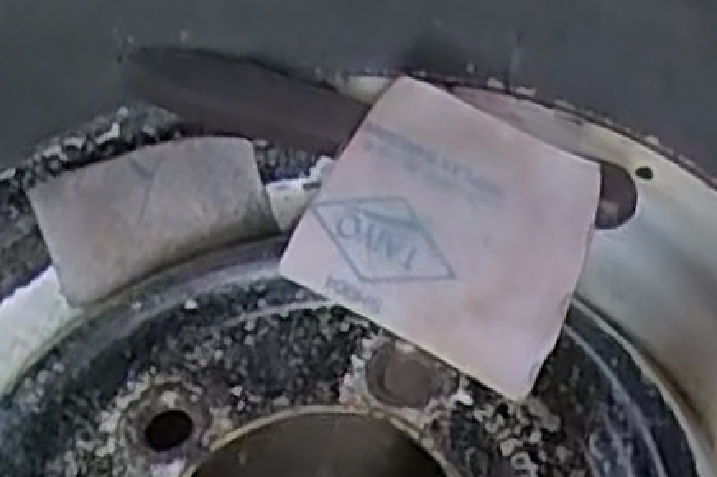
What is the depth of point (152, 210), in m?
0.555
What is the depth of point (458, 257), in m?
0.494
